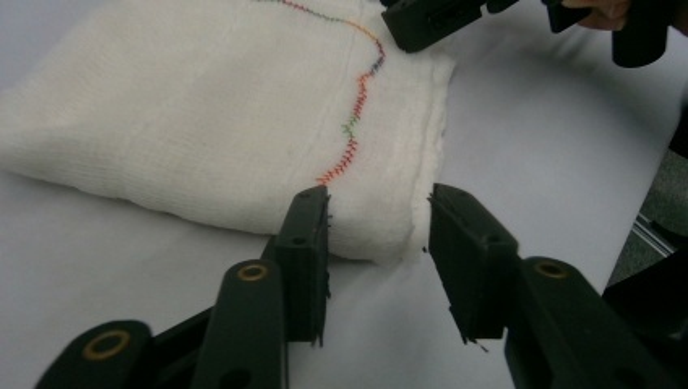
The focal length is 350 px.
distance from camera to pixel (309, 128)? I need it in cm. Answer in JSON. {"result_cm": 13.2}
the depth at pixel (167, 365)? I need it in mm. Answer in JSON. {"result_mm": 60}
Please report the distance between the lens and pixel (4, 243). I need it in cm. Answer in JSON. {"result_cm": 10.4}
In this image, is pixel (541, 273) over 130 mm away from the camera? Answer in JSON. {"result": false}
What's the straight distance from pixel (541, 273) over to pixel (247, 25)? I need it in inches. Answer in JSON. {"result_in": 5.5}
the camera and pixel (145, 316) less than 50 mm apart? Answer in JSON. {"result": false}
